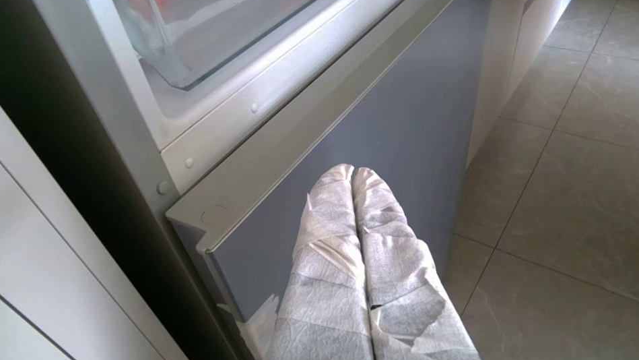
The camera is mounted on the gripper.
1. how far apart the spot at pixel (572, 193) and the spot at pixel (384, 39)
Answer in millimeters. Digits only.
1101
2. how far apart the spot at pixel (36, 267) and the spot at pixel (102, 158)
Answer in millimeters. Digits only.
70
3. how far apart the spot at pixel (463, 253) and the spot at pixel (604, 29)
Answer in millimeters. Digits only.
1400
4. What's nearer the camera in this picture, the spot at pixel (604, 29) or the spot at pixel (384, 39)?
spot at pixel (384, 39)
